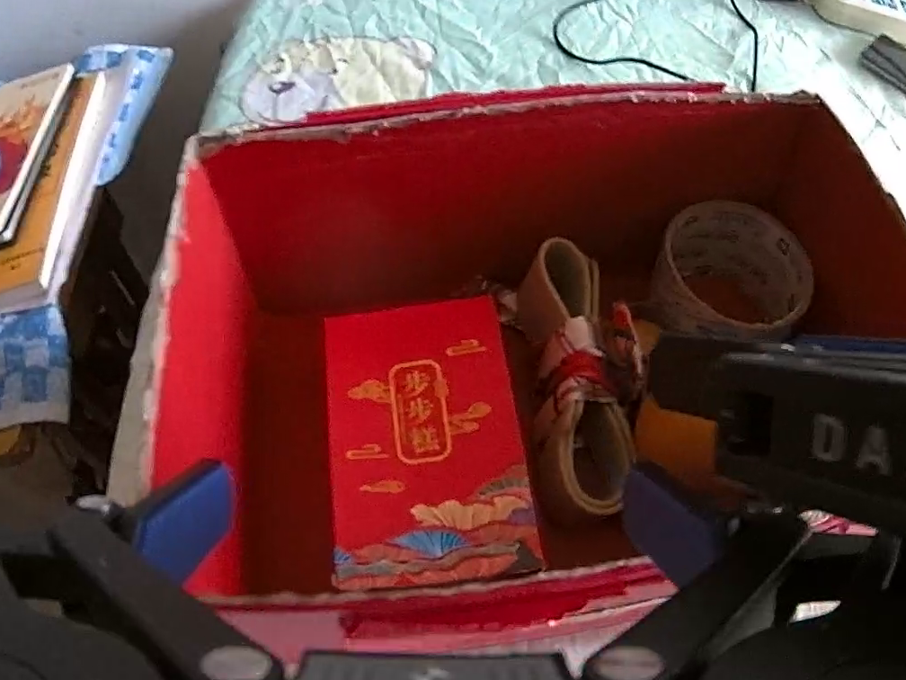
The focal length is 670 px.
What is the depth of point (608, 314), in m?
0.35
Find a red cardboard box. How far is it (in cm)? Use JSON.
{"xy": [312, 222], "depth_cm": 30.7}
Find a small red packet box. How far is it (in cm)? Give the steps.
Pixel: (426, 449)
Edge pixels: (330, 459), (520, 432)
Size in pixels = sqrt((520 - 330)^2 + (459 - 432)^2) = 192 px
Real size ≈ 7.8 cm
Depth = focal length * real size / size in pixels = 670 * 7.8 / 192 = 27.2 cm
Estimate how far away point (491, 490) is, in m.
0.26
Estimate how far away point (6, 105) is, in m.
0.48
